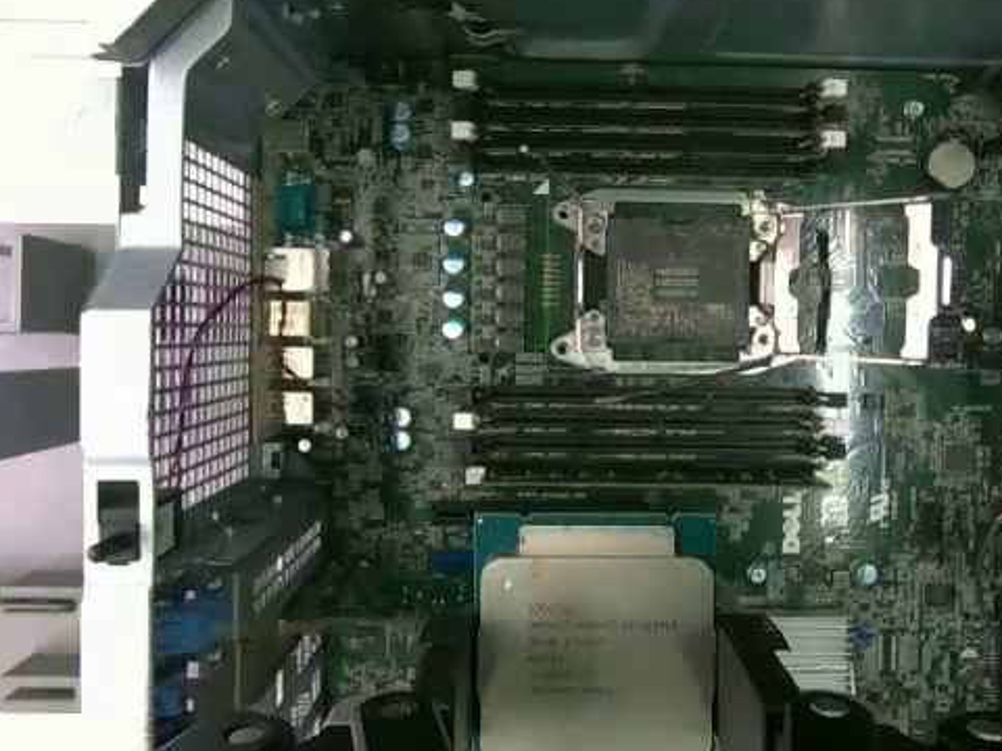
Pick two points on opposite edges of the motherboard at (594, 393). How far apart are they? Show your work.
True span ≈ 29.8 cm
Opposite edges: (277, 383), (992, 406)
Span in pixels = √((992 − 277)² + (406 − 383)²) = 715 px
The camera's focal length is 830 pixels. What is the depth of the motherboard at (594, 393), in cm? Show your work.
Depth = focal length × true span ÷ span in pixels = 830 × 29.8 ÷ 715 = 34.6 cm
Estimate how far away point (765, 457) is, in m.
0.345
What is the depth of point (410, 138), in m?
0.341
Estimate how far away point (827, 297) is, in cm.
34.7
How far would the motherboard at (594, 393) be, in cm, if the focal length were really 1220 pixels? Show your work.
Depth = focal length × true span ÷ span in pixels = 1220 × 29.8 ÷ 715 = 50.8 cm
